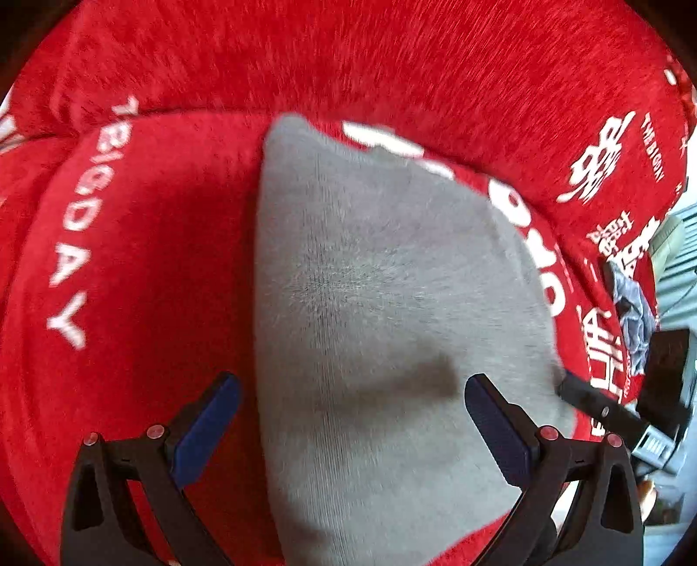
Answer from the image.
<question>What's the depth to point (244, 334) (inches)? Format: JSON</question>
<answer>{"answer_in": 5.0}</answer>
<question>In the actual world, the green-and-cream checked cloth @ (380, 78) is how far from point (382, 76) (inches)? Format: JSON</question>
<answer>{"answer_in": null}</answer>
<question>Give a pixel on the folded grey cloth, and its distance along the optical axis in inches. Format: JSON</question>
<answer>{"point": [384, 314], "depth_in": 5.0}</answer>
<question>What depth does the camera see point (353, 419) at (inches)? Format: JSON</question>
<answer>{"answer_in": 4.0}</answer>
